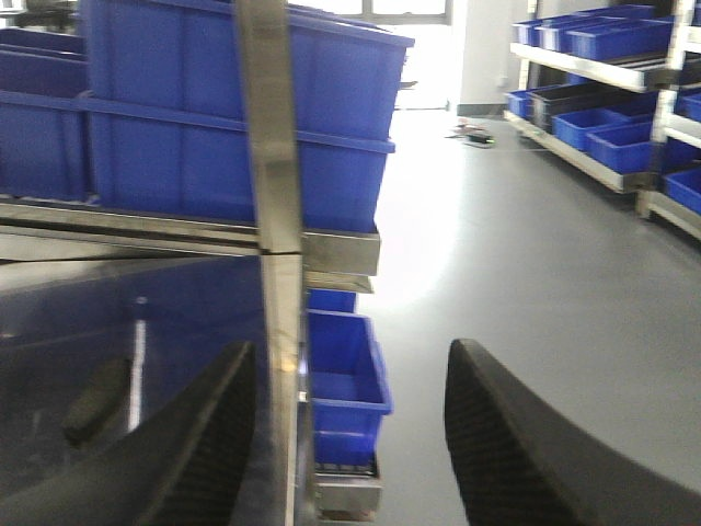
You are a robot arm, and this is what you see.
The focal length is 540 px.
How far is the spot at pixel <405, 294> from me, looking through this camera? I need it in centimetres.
227.2
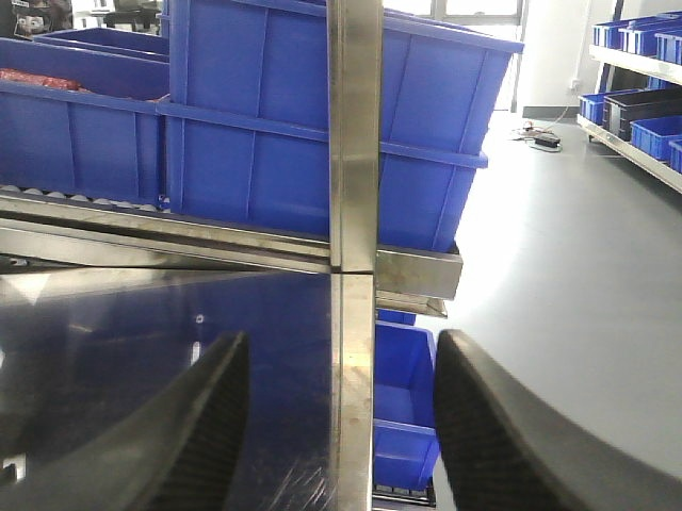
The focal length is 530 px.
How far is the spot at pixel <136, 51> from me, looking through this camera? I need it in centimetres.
112.8
